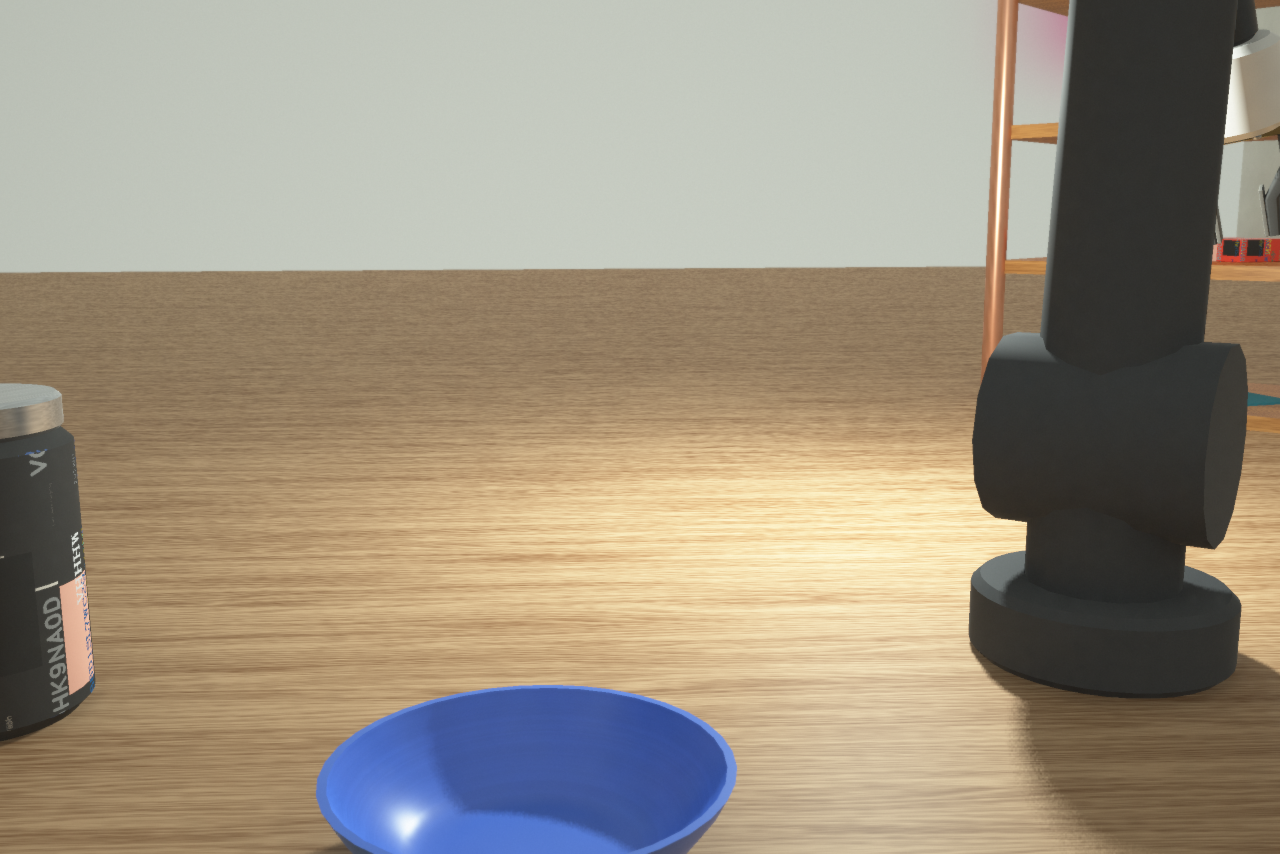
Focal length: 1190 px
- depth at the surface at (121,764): 0.445 m
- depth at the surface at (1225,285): 3.402 m
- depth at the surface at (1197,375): 0.485 m
